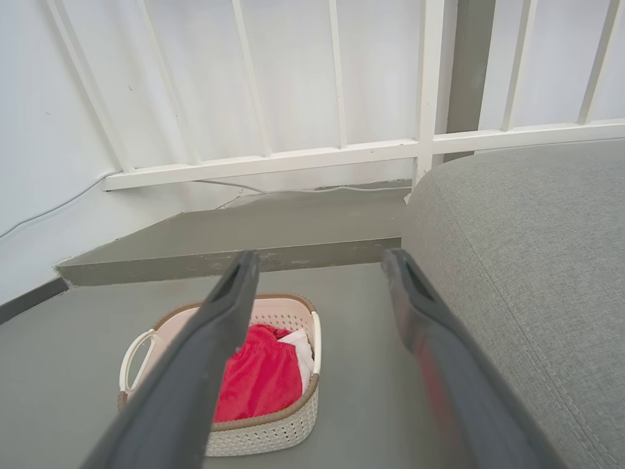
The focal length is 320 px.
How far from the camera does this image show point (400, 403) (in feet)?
1.671

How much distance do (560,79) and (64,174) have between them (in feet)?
4.074

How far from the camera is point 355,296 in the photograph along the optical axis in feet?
2.371

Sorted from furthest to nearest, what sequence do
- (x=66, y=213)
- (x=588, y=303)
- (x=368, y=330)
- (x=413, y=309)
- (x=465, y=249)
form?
(x=66, y=213), (x=368, y=330), (x=465, y=249), (x=588, y=303), (x=413, y=309)

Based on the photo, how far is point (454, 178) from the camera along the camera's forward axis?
44.1cm

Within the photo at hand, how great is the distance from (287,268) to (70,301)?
1.952 ft

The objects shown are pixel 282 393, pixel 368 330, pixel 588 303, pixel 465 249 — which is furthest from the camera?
pixel 368 330

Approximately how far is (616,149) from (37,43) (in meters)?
1.082

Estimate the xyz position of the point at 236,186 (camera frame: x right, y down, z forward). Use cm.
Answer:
(-26.5, -16.6, 111.3)

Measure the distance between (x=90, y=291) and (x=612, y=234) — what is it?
1073mm

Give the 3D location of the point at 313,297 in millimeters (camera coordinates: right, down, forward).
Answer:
(3, 145, 737)

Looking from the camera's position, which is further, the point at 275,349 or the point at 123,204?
the point at 123,204

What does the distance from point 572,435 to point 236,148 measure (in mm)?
1032

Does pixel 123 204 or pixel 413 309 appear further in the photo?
pixel 123 204

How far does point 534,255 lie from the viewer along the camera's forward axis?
28.6cm

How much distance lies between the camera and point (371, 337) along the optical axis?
2.050 feet

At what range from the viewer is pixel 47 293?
0.858 m

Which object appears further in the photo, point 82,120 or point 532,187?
point 82,120

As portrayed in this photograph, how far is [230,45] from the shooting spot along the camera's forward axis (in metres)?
0.879

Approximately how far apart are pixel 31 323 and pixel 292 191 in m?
0.800

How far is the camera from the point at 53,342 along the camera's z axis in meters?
0.725

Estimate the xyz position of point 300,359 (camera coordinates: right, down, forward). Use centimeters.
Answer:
(-1.9, 20.7, 53.1)

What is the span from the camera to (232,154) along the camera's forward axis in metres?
1.052
